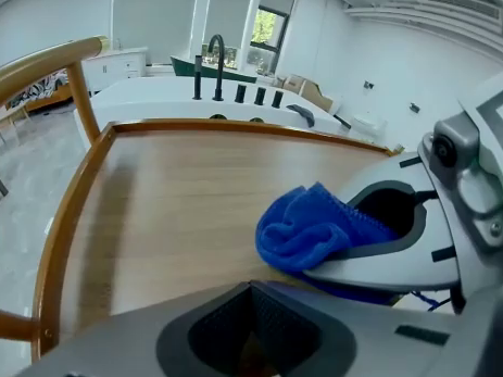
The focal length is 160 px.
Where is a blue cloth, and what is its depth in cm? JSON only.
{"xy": [306, 226], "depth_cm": 10.3}
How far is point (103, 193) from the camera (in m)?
0.14
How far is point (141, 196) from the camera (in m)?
0.15
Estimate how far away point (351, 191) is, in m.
0.11
